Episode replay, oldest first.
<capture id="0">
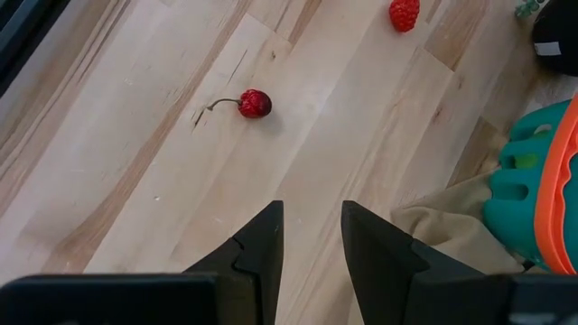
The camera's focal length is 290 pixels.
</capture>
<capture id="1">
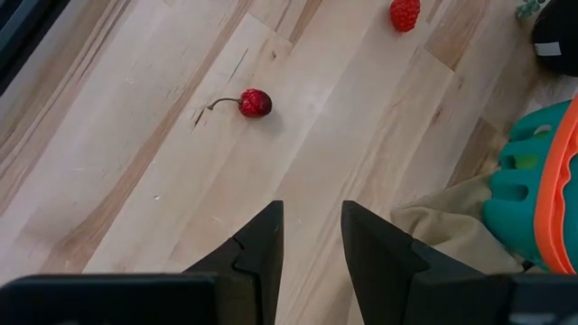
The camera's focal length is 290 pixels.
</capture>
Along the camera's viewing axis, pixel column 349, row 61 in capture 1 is 23.8 cm out.
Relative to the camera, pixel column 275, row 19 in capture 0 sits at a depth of 22.2 cm.
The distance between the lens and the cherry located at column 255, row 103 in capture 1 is 20.5 cm.
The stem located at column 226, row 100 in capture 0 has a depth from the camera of 21.3 cm.
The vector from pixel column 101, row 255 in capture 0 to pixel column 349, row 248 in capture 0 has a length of 17.8 cm.
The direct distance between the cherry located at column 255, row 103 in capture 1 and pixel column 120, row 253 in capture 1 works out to 13.7 cm.
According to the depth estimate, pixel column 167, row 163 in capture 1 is 20.3 cm from the camera.
